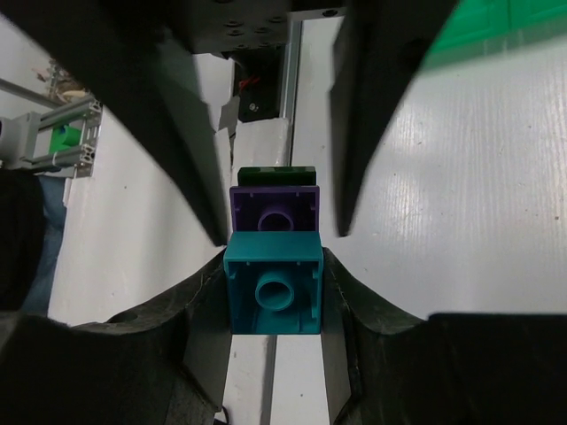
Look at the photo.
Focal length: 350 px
(1) For this image, determine the depth of the teal brick at pixel <273, 292>. Answer in meters. Digits only.
Solution: 0.119
(2) Would point <508, 97> be more than 0.6 m from the camera in this shot?
Solution: No
(3) I'm checking: point <66, 266> further than 1 m from the camera?
Solution: No
(4) I'm trying to figure out if point <405, 183> or point <97, 94> is closer to the camera. Which?
Solution: point <97, 94>
(5) Please compare point <3, 114> and point <461, 200> and say which is nearer to the camera.
Solution: point <461, 200>
